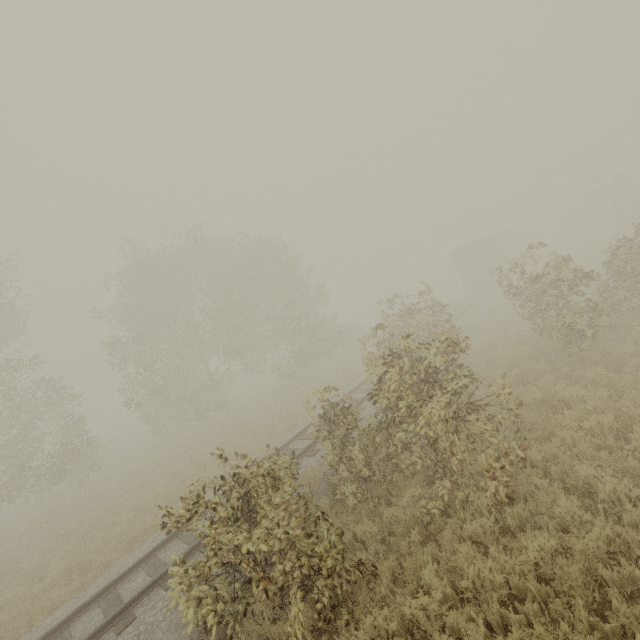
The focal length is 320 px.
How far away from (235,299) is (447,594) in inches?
754

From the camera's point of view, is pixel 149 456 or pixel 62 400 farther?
pixel 149 456

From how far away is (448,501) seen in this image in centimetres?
716

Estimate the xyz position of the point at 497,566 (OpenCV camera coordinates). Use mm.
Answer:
(2784, 3867, 5020)

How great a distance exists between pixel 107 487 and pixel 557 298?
2401cm

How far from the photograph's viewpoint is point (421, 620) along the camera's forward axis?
4.85 metres

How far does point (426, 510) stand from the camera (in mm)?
7246

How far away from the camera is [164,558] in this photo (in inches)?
342

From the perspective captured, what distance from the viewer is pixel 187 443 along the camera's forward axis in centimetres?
2038

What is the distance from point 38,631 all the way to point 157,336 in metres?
17.0

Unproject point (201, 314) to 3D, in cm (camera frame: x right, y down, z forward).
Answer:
(-976, -45, 2636)

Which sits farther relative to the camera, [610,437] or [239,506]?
[610,437]

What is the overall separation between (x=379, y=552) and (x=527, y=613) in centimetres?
290

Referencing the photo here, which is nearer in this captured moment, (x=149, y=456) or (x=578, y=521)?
(x=578, y=521)

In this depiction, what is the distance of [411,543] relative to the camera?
635cm

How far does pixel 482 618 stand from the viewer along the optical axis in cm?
469

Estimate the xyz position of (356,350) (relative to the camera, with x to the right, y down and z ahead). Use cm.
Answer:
(338, 283, 2964)

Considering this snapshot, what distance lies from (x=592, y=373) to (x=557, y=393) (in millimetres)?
1380

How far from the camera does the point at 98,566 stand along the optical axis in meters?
10.4

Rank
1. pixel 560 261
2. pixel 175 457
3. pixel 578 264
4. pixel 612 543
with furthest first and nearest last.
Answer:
pixel 578 264
pixel 175 457
pixel 560 261
pixel 612 543

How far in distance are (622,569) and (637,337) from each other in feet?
27.7

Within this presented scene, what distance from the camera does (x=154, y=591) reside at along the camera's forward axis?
7.52 meters

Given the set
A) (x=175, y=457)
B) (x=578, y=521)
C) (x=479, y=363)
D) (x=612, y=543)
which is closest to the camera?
(x=612, y=543)
